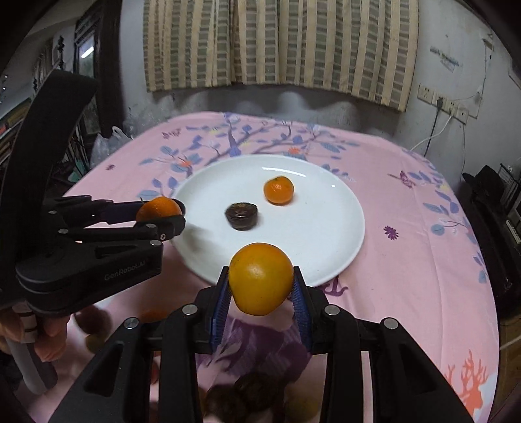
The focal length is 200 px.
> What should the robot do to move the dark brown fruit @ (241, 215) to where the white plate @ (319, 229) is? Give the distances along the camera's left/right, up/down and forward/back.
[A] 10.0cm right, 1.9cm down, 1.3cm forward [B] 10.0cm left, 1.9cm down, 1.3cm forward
A
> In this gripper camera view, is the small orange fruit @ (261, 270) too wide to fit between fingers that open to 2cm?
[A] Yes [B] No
A
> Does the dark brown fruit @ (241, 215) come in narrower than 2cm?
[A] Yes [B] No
B
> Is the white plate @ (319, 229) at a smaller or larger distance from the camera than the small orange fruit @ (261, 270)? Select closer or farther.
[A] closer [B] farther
B
